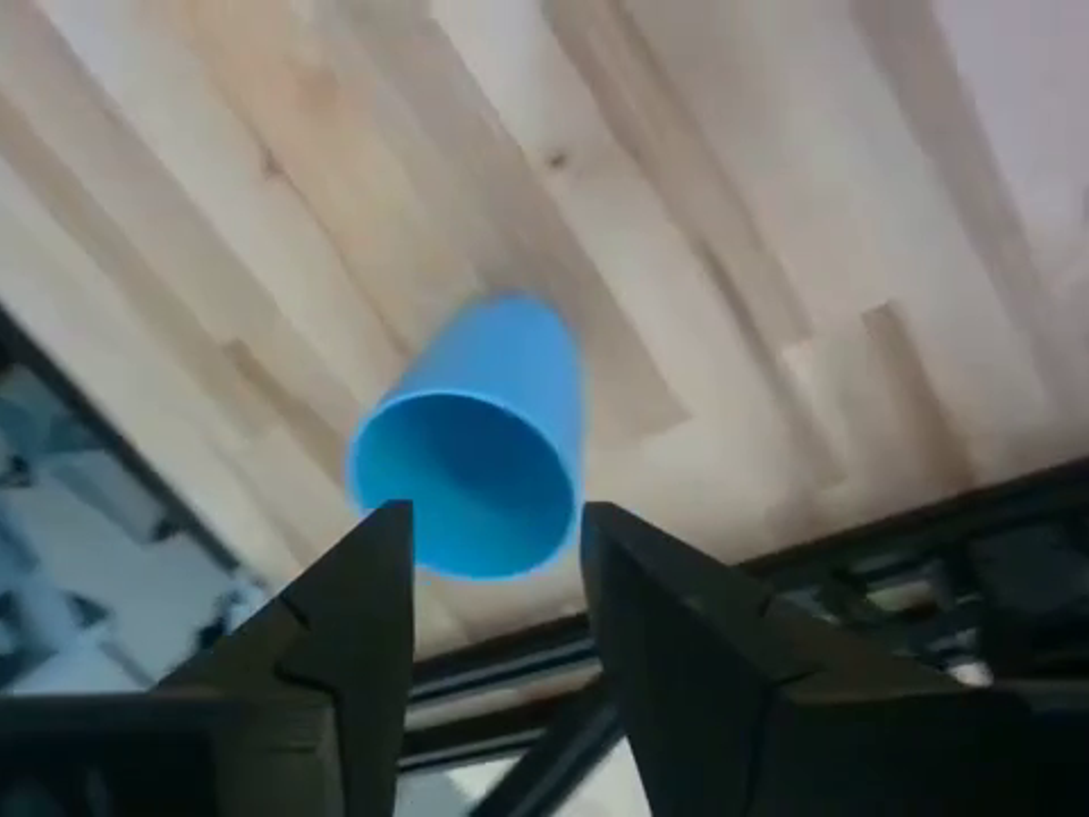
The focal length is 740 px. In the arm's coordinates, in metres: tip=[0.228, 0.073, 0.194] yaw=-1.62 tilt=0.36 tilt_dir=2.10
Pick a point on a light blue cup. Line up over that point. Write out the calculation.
Light blue cup: pixel (475, 443)
Spot straight below the gripper: (638, 187)
Error right in the picture ~ -0.048 m
Error up in the picture ~ -0.099 m
Picture right, in the arm's axes = (cos(yaw), sin(yaw)) = (cos(-1.62), sin(-1.62)) = (-0.049, -0.999)
Picture up, in the arm's axes = (-sin(yaw), cos(yaw)) = (0.999, -0.049)
Move = error right * picture right + error up * picture up = -0.048 * (-0.049, -0.999) + (-0.099) * (0.999, -0.049) = (-0.097, 0.053) m
Target = tip + move = (0.228, 0.073) + (-0.097, 0.053) = (0.131, 0.126) m
Distance to move = sqrt((-0.097)**2 + 0.053**2) = 0.111 m
Lined up before the move (within 0.02 m)? 0.111 >= 0.02, so no
